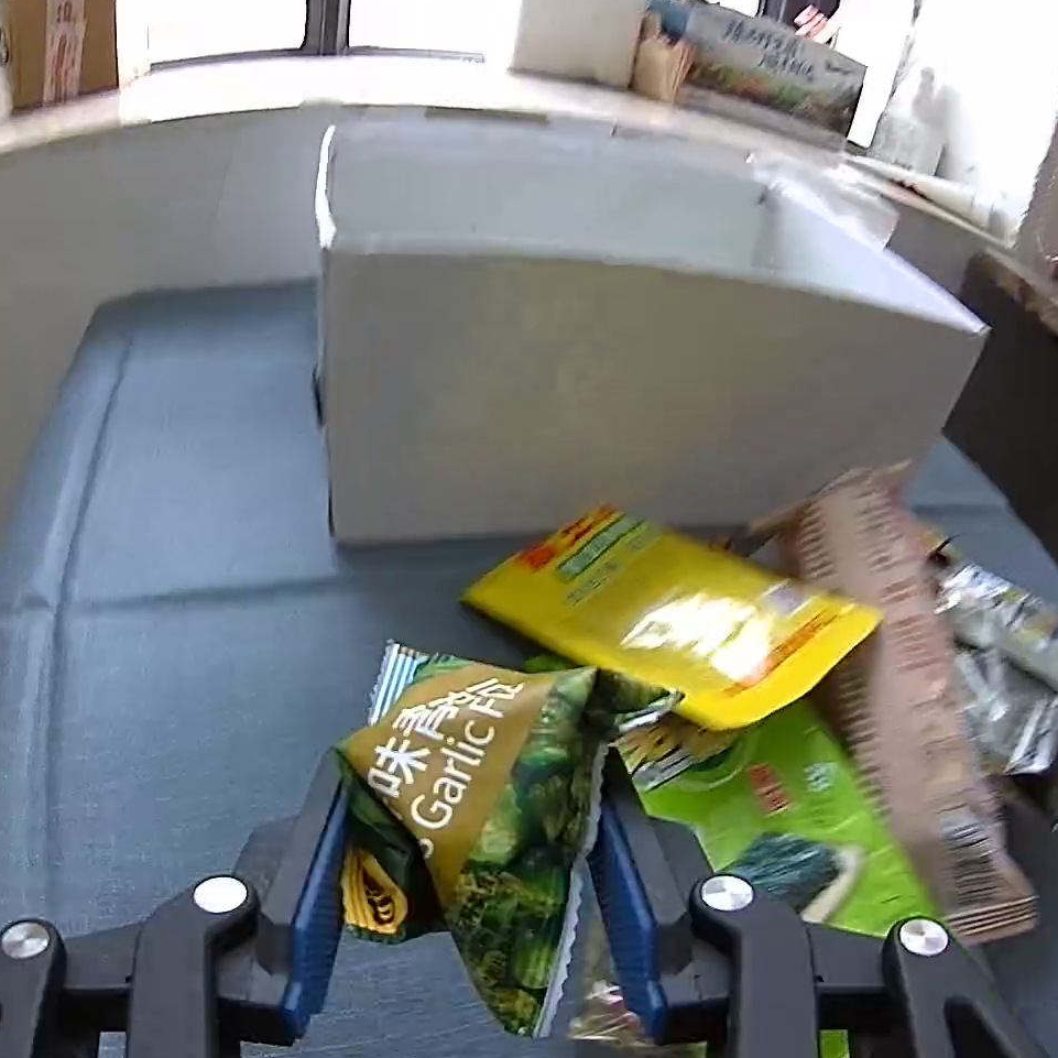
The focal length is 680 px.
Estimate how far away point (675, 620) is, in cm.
19.8
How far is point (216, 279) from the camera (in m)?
0.424
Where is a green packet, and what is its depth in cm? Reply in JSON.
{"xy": [471, 770], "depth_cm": 9.6}
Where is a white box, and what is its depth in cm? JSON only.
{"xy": [563, 323], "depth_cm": 20.2}
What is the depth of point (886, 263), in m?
0.281
